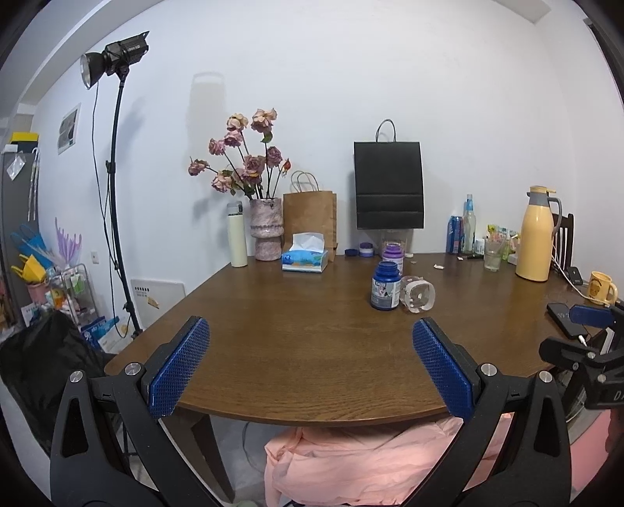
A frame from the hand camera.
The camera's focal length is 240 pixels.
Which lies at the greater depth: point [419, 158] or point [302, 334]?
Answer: Point [419, 158].
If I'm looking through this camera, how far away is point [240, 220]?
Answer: 81.4 cm.
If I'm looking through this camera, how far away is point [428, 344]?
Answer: 9.1 cm.
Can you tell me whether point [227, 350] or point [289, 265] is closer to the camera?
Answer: Point [227, 350].
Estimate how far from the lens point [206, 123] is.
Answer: 90.7 cm.
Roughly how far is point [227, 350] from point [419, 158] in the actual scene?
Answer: 82.7 cm.
